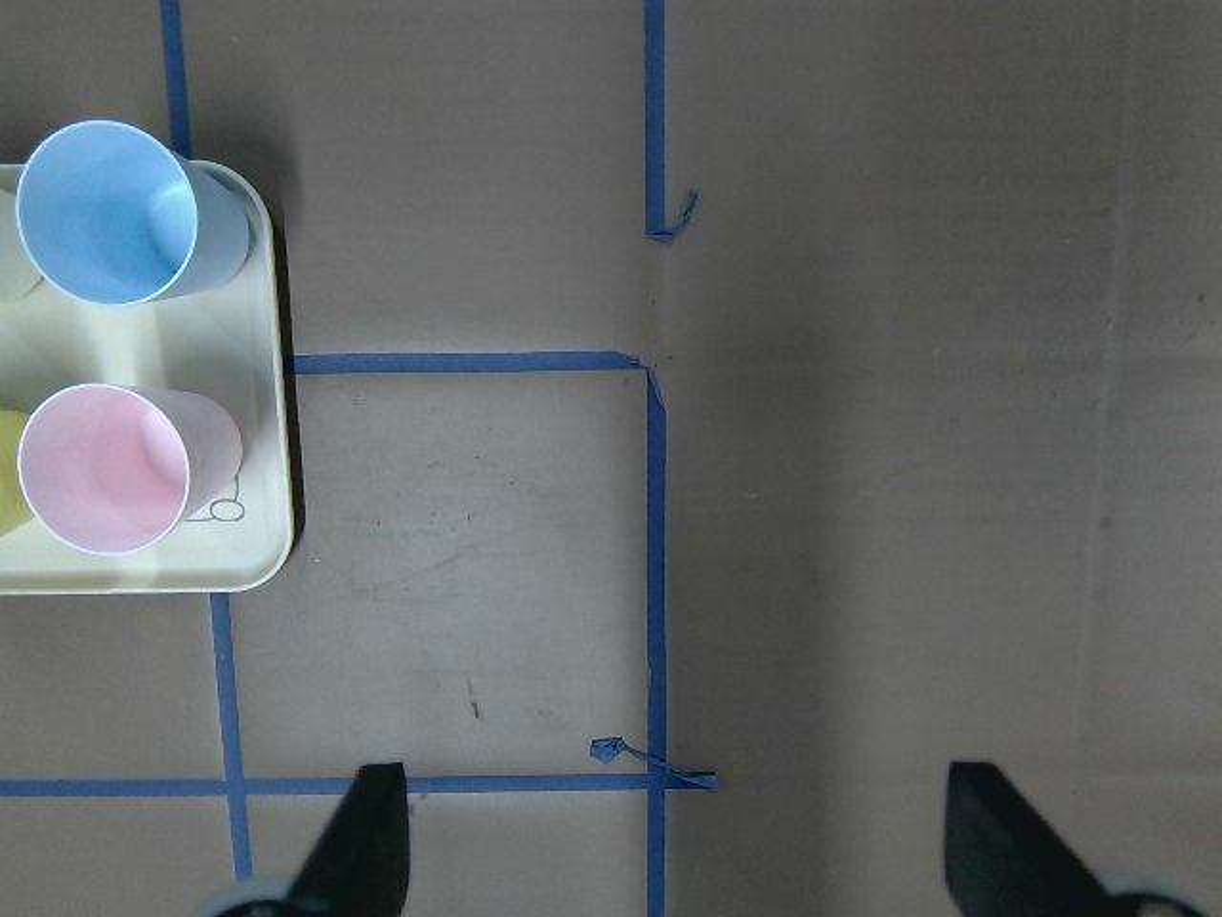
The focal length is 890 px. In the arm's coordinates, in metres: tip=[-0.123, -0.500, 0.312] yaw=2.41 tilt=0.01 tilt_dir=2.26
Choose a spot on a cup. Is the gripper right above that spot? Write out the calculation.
Cup: at (125, 224)
Where the gripper would land: (636, 501)
Error right in the image ~ -0.250 m
Error up in the image ~ 0.148 m
Image right, in the arm's axes = (cos(yaw), sin(yaw)) = (cos(2.41), sin(2.41)) = (-0.744, 0.668)
Image up, in the arm's axes = (-sin(yaw), cos(yaw)) = (-0.668, -0.744)
Move = error right * image right + error up * image up = -0.250 * (-0.744, 0.668) + 0.148 * (-0.668, -0.744) = (0.087, -0.277) m
Goal = tip + move = (-0.123, -0.500) + (0.087, -0.277) = (-0.036, -0.777) m
Length of the move = sqrt(0.087**2 + (-0.277)**2) = 0.290 m
Lined up (within 0.02 m)? 0.290 >= 0.02, so no
